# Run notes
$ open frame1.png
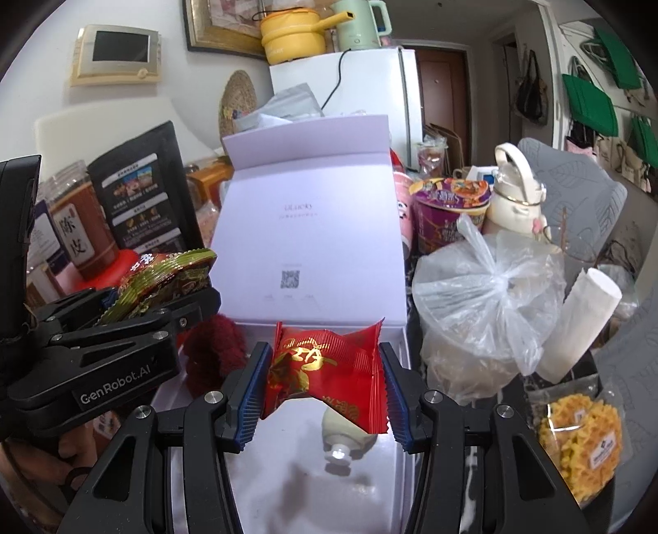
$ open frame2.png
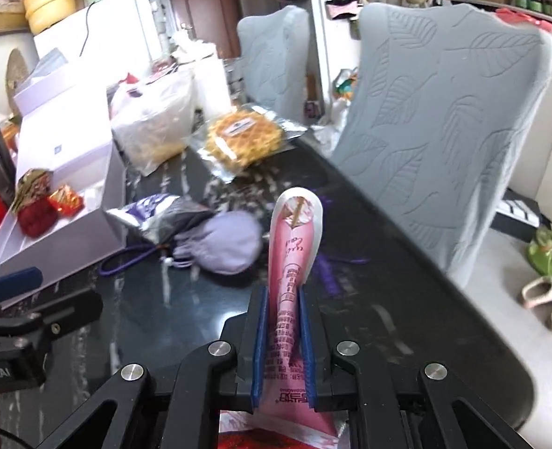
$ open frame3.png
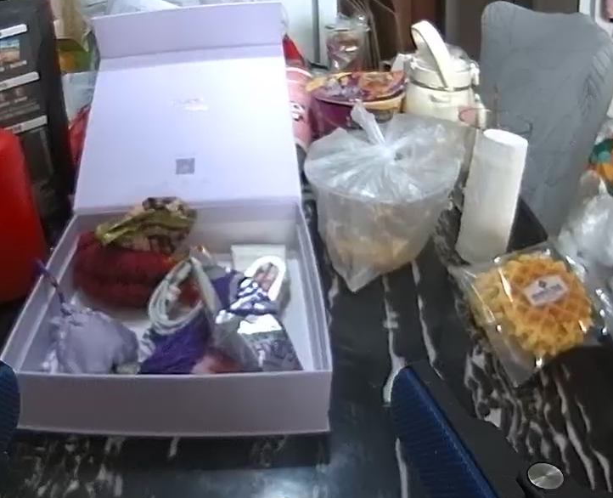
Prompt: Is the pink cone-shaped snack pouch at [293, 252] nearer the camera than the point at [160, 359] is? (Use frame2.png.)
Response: Yes.

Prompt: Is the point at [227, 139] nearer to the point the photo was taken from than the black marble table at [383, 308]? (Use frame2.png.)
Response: No.

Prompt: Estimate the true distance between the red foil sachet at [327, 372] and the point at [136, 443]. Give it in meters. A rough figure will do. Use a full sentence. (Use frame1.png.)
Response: The Euclidean distance from the red foil sachet at [327, 372] to the point at [136, 443] measures 0.07 m.

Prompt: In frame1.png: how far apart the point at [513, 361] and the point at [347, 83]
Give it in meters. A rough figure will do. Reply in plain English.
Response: Straight-line distance, the point at [513, 361] to the point at [347, 83]: 0.89 m.

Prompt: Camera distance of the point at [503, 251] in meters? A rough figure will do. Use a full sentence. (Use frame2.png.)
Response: Looking through the camera, the point at [503, 251] is about 1.00 m away.

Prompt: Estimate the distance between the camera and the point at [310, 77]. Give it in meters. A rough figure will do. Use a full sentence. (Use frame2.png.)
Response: From the lens, the point at [310, 77] is about 2.19 m away.

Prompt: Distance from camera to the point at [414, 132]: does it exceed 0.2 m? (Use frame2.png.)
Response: Yes.

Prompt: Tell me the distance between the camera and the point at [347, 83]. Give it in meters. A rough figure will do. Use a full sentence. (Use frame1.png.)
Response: Judging by eye, the point at [347, 83] is 0.66 m from the camera.

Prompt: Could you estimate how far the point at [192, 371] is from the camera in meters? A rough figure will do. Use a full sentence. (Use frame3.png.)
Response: The camera sees the point at [192, 371] at a depth of 0.37 m.

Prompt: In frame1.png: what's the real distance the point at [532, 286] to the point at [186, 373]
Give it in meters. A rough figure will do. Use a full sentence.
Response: Going straight from the point at [532, 286] to the point at [186, 373] covers 0.33 m.

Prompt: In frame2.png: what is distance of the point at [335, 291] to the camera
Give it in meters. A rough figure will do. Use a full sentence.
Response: The point at [335, 291] lies at roughly 0.21 m from the camera.

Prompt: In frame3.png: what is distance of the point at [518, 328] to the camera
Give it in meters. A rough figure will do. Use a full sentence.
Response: In camera coordinates, the point at [518, 328] has a depth of 0.37 m.

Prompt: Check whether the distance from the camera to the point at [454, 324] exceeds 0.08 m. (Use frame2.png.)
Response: Yes.

